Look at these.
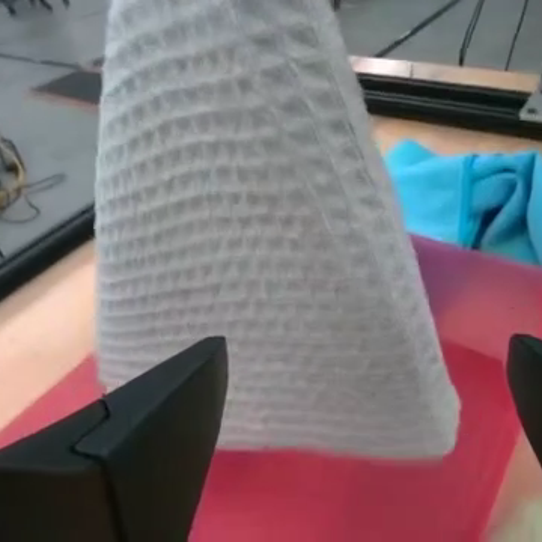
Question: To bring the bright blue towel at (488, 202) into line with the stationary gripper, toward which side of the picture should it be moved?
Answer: Left.

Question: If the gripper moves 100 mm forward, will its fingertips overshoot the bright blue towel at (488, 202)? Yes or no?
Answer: No.

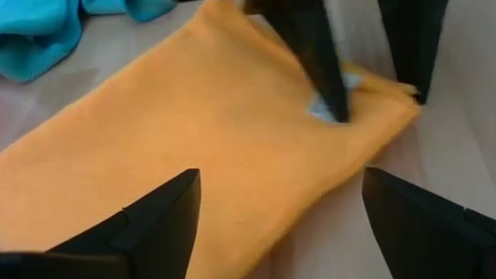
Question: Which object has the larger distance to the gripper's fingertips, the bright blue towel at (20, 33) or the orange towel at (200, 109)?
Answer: The bright blue towel.

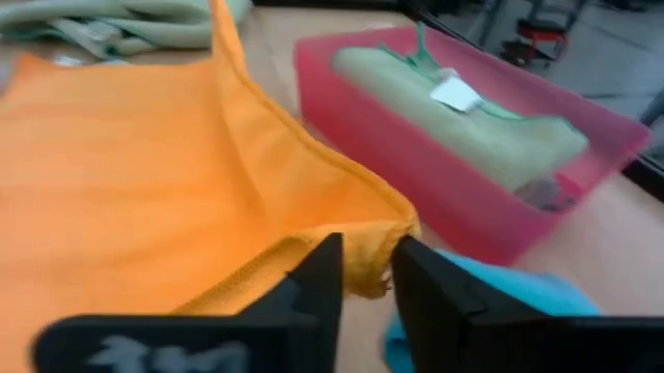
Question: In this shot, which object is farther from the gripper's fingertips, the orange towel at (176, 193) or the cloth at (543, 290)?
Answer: The orange towel.

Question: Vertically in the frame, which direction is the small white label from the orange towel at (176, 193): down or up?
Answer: Up.

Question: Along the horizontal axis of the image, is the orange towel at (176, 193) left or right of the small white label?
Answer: Left.

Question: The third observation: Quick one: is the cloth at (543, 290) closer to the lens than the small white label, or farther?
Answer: Closer.

